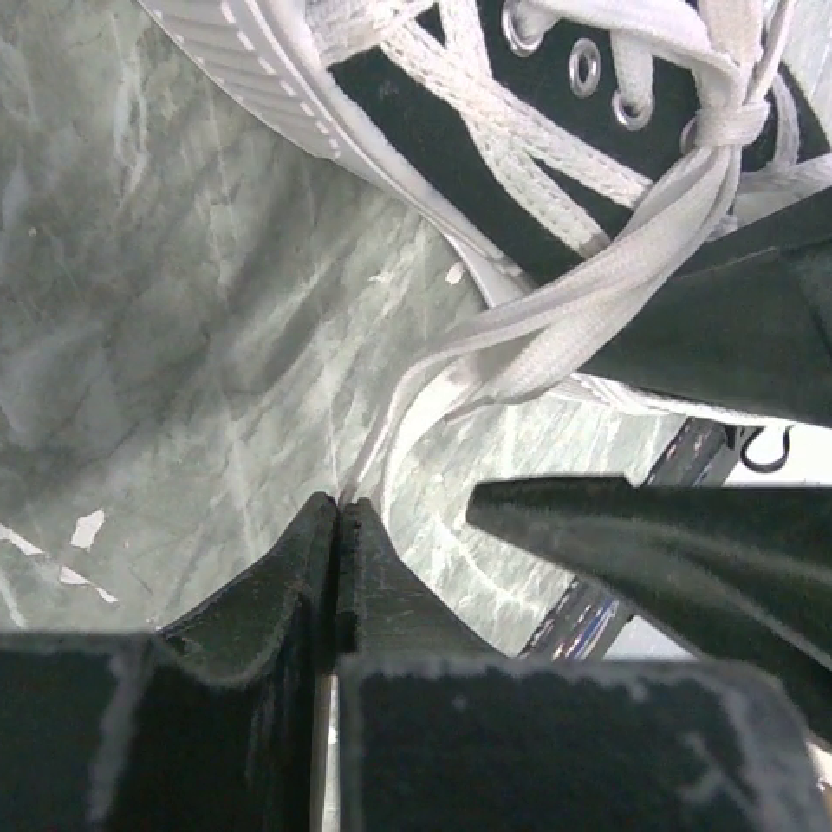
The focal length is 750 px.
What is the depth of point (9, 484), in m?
0.13
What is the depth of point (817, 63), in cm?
32.8
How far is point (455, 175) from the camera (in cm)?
11.8
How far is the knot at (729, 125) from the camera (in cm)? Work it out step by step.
Actual span ≈ 1.3 cm
Edges: (695, 130), (767, 121)
Span in the image = sqrt((767 - 695)^2 + (130 - 121)^2) = 73 px
Distance = focal length * actual span / span in the image = 750 * 1.3 / 73 = 13.4 cm
